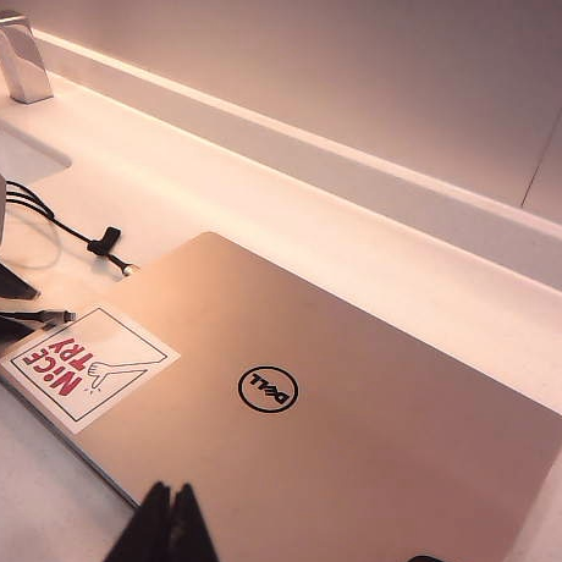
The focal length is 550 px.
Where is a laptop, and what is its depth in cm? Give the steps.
Location: (319, 428)
Edge pixels: (66, 325), (504, 556)
Apparent size = √((504 - 66)² + (556 - 325)²) = 495 px
Physical size ≈ 31.0 cm
Distance = focal length · physical size / apparent size = 550 · 31.0 / 495 = 34.4 cm
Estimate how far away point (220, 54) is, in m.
0.643
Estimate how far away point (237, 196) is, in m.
0.600
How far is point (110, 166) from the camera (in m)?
0.642
